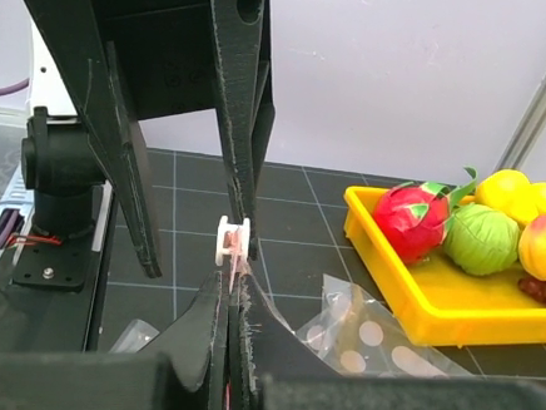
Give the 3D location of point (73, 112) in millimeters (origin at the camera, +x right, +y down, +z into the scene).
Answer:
(-191, -88, 460)

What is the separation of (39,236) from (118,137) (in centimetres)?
41.8

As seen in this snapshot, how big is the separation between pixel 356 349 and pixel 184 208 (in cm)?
29.1

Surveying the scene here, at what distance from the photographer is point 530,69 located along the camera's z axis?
877 millimetres

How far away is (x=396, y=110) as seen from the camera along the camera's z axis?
2.851ft

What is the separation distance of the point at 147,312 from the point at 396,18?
0.590 metres

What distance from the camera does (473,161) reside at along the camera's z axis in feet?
3.145

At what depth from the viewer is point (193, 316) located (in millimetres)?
106

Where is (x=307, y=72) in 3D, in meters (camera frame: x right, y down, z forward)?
(0.054, -0.211, 0.802)

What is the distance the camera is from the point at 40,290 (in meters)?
0.467

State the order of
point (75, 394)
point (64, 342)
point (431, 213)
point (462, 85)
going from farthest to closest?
point (462, 85) → point (431, 213) → point (64, 342) → point (75, 394)

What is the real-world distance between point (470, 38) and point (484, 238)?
0.371 metres

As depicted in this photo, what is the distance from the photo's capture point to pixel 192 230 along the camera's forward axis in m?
0.617

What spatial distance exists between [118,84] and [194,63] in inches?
1.82

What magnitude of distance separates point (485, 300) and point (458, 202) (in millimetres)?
136

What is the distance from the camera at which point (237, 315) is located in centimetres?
11.1

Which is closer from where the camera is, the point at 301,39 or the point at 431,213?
the point at 431,213

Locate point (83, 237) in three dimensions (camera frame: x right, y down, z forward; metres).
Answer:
(-0.213, 0.037, 0.534)

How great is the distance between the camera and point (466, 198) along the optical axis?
0.716 meters

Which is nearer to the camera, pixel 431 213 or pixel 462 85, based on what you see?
pixel 431 213

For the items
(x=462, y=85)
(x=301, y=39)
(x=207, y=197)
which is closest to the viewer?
(x=207, y=197)

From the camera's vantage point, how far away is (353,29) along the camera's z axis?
0.780m
